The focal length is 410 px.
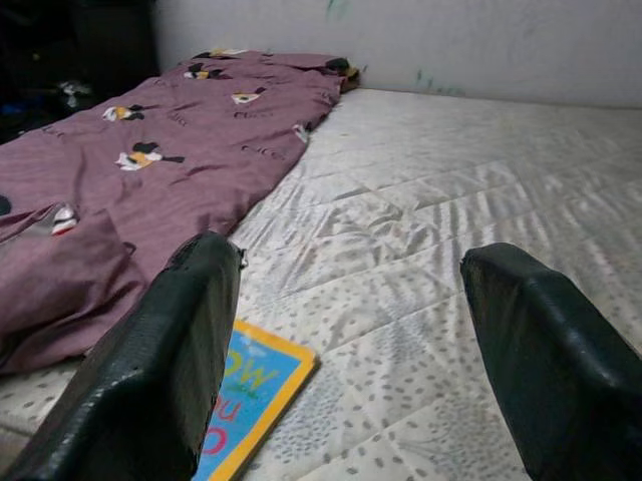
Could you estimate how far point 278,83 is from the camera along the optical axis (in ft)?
4.069

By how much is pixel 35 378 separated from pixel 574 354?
1.536ft

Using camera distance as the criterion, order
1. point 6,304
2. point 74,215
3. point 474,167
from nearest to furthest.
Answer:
1. point 6,304
2. point 74,215
3. point 474,167

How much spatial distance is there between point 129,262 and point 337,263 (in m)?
0.258

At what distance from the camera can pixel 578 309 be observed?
0.218 feet

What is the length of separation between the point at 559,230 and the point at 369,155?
398 millimetres

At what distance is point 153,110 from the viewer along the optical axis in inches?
41.10

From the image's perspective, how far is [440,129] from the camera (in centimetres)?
104.1

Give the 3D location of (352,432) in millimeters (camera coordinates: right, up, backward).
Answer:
(24, -169, -347)

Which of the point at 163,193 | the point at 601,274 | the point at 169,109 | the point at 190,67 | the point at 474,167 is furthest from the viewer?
the point at 190,67

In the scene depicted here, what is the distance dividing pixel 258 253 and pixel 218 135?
43.2 centimetres

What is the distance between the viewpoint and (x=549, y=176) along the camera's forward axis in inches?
32.01

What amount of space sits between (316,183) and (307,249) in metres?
0.214

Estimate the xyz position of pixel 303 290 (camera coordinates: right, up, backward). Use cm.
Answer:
(-2.5, -6.8, -50.2)

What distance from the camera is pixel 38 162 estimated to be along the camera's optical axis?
0.774 m

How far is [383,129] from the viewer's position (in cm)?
102.8

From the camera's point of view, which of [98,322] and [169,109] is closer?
[98,322]

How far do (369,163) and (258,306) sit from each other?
46.3cm

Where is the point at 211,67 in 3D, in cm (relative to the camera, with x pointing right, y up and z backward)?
(-37.4, 55.7, -133.8)

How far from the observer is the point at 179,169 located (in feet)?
2.438

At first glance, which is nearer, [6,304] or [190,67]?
[6,304]

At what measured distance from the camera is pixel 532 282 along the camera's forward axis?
2.90 inches

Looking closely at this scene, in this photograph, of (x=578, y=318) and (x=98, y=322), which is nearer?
(x=578, y=318)
